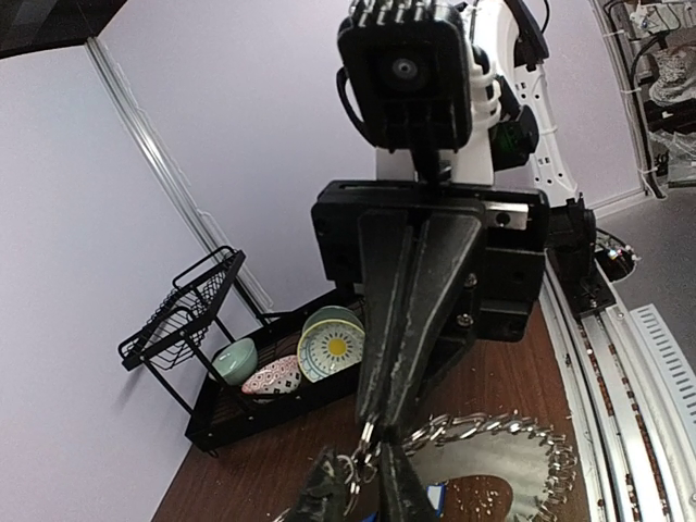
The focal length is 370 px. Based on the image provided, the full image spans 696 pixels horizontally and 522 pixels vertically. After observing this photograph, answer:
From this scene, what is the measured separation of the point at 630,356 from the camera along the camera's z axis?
36.1 cm

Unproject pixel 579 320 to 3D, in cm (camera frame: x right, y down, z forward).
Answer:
(32.0, 7.1, 46.2)

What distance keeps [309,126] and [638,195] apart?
2.332 ft

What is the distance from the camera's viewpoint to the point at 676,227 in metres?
0.467

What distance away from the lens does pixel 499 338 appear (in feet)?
0.523

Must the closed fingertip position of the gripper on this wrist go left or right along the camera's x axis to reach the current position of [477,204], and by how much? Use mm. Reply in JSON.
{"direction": "right", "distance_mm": 43}

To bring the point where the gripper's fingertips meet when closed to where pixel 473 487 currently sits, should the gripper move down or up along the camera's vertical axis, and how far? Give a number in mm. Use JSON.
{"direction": "down", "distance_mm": 188}

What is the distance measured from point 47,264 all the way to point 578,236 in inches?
34.89

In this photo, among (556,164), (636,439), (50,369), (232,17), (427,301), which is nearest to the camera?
(427,301)

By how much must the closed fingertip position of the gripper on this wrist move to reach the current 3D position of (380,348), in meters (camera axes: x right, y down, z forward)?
(0.005, -0.030, 0.013)

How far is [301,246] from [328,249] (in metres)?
0.736

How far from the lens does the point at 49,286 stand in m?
0.504

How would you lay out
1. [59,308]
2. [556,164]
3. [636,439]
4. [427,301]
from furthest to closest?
1. [59,308]
2. [556,164]
3. [636,439]
4. [427,301]

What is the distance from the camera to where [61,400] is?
460 mm

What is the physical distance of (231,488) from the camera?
1.653ft

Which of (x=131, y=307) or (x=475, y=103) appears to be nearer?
(x=475, y=103)

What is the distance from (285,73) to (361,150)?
0.229 meters

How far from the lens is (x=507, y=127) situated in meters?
0.220

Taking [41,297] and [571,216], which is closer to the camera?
[571,216]

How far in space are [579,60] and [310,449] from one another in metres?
0.826

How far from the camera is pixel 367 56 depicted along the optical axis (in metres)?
0.089

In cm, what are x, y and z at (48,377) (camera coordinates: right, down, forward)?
(-53.2, 18.2, 45.2)

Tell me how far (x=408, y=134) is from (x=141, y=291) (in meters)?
0.762

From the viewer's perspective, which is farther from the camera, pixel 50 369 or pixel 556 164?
pixel 50 369

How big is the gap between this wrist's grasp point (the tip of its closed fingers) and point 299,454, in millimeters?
487

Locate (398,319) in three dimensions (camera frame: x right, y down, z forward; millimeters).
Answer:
(12, 15, 111)

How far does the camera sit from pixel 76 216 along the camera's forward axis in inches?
23.25
